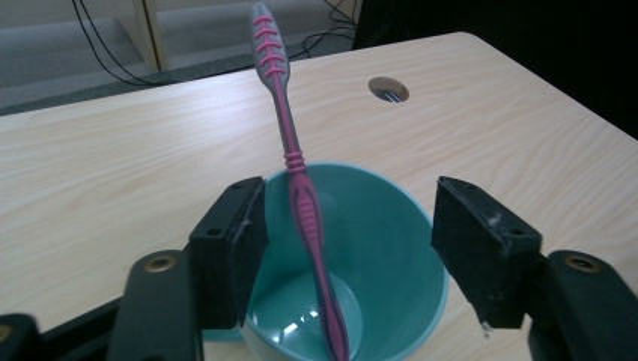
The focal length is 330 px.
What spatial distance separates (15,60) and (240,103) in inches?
54.58

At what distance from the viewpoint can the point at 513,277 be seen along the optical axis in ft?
0.23

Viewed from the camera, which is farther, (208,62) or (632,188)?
(208,62)

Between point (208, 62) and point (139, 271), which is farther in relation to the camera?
point (208, 62)

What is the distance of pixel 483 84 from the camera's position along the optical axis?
1.406ft

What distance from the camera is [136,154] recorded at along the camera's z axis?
261 mm

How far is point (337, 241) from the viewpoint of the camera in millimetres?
187

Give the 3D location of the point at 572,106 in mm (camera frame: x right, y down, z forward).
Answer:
(338, -100, 432)

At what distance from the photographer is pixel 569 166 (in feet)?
1.14

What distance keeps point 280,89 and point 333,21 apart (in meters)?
1.99

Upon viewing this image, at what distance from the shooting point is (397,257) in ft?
0.53

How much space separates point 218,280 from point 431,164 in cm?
27.7

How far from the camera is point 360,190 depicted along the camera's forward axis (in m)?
0.16

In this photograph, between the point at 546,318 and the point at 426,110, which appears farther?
the point at 426,110

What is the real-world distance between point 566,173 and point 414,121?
16.7 cm

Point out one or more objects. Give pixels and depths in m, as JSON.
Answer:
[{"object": "teal cup", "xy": [376, 248], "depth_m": 0.173}]

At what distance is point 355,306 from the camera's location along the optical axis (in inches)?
8.13

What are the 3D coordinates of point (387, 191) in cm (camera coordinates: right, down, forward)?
(3.2, 0.5, 15.1)
